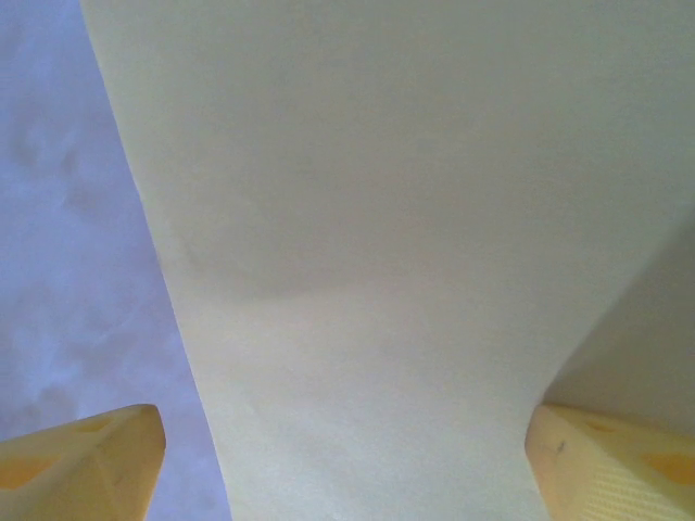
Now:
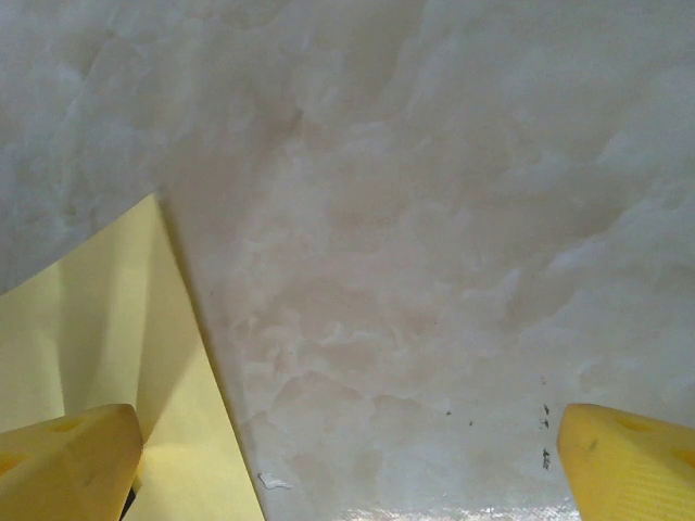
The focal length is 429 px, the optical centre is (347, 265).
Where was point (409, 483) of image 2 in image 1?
out of view
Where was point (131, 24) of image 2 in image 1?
out of view
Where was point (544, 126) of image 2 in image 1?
out of view
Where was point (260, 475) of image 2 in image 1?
out of view
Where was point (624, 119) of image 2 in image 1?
out of view
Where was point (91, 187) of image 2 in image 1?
[53, 115]
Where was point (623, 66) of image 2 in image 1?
out of view
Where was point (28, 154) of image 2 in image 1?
out of view
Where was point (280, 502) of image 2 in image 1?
out of view
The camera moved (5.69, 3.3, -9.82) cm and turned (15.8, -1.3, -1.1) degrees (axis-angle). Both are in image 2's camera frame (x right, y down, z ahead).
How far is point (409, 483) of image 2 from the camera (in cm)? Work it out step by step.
Same point in image 1: out of view, so can't triangulate
Depth: about 15.9 cm
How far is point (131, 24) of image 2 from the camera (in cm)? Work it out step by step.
Same point in image 1: out of view, so can't triangulate
Depth: about 21.6 cm
